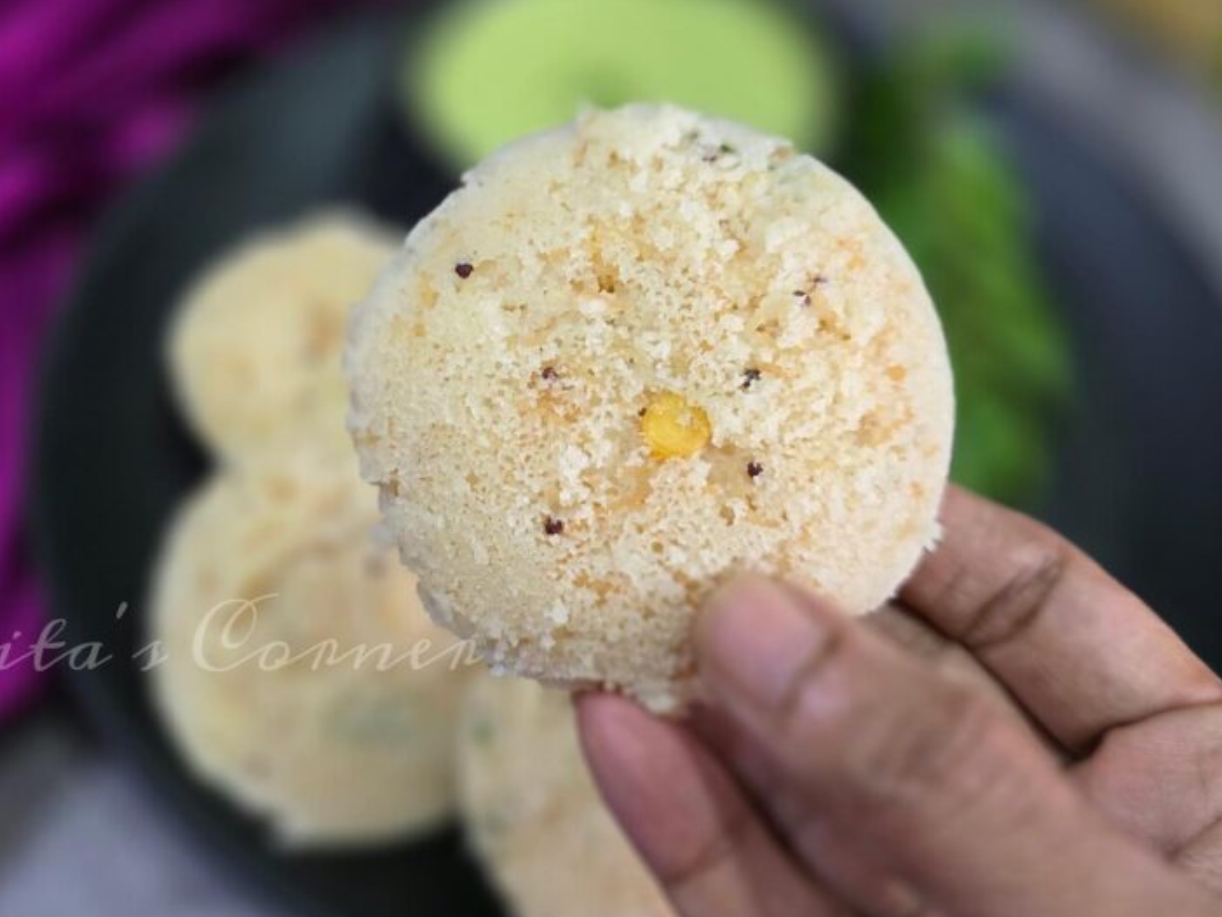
As far as I can tell, the green chutney seen at column 617, row 51 is 430 millimeters from the camera.
